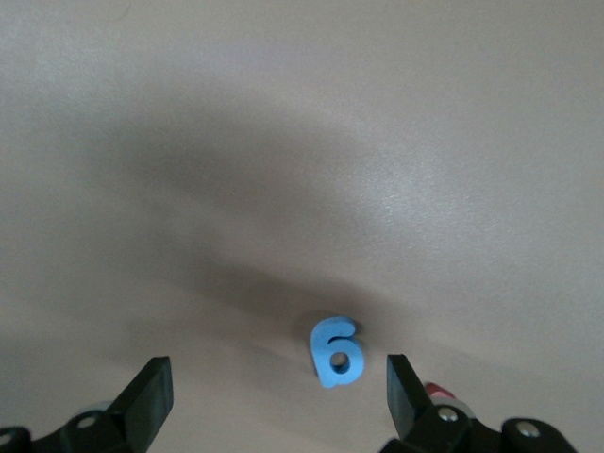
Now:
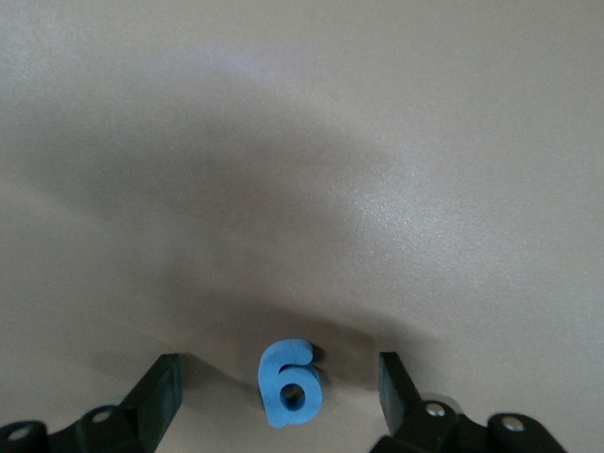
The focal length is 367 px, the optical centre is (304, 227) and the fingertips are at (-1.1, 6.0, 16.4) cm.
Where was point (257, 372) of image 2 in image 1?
[309, 343]
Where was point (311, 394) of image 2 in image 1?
[355, 360]
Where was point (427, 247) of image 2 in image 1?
[443, 236]
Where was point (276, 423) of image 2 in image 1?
[327, 384]
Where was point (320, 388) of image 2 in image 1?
[362, 355]
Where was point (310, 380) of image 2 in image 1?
[354, 349]
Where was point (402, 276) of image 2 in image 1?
[424, 261]
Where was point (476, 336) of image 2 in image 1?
[487, 306]
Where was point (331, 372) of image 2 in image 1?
[370, 342]
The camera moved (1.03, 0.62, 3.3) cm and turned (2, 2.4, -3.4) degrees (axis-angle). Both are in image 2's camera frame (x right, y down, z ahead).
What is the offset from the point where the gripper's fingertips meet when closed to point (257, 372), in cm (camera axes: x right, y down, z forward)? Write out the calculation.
Same point in image 1: (309, 343)
Lens distortion: small
With the camera's turn undone = (309, 343) rotated by (-2, -2.4, 3.4) degrees = (286, 357)
Shift in x = 286 − 257 = 29 px
Pixels from centre = 286 − 304 = -18 px
Depth = (focal length × move right − pixels from centre × move ahead) / shift = (367 × 1.03 − (-18) × 3.3) / 29 = (378.01 − (-59.4)) / 29 = 437.41 / 29 = 15.1 cm
Right of the camera = (x − centre x) × depth / focal length = (257 − 304) × 15.1 / 367 = -1.9 cm
Down from the camera = (y − centre y) × depth / focal length = (372 − 227) × 15.1 / 367 = 6.0 cm
Offset = (right, down, depth) − fingertips = (-1.9, 6.0, 15.1) − (-1.1, 6.0, 16.4) = (-0.8, 0.0, -1.3) cm
Between the fingers? yes
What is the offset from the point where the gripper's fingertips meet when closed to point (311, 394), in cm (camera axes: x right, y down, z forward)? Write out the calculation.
Same point in image 1: (355, 360)
Lens distortion: small
With the camera's turn undone = (355, 360) rotated by (-2, -2.4, 3.4) degrees = (332, 376)
Shift in x = 332 − 311 = 21 px
Pixels from centre = 332 − 304 = 28 px
Depth = (focal length × move right − pixels from centre × move ahead) / shift = (367 × 1.03 − 28 × 3.3) / 21 = (378.01 − 92.4) / 21 = 285.61 / 21 = 13.6 cm
Right of the camera = (x − centre x) × depth / focal length = (311 − 304) × 13.6 / 367 = 0.3 cm
Down from the camera = (y − centre y) × depth / focal length = (394 − 227) × 13.6 / 367 = 6.2 cm
Offset = (right, down, depth) − fingertips = (0.3, 6.2, 13.6) − (-1.1, 6.0, 16.4) = (1.4, 0.2, -2.8) cm
Between the fingers? maybe
